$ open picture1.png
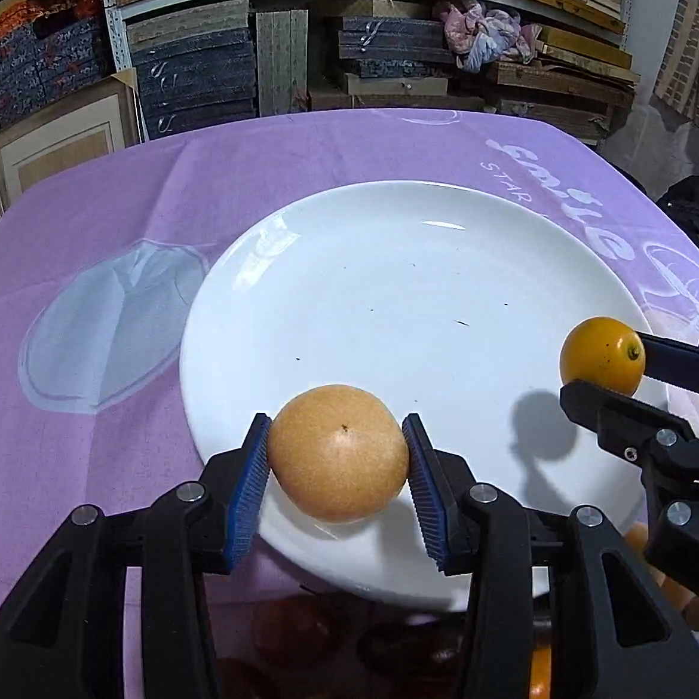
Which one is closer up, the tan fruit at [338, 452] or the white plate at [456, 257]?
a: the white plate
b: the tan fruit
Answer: b
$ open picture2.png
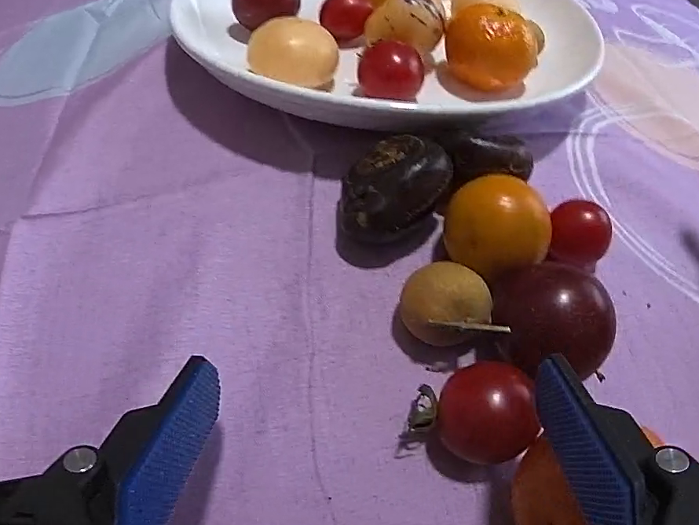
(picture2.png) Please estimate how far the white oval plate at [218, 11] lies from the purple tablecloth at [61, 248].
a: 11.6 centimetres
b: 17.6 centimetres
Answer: b
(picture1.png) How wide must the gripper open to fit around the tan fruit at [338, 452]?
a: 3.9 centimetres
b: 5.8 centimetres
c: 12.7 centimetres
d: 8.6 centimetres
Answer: a
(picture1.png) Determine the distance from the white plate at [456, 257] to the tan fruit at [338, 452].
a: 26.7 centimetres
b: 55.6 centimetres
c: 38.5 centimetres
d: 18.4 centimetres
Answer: d
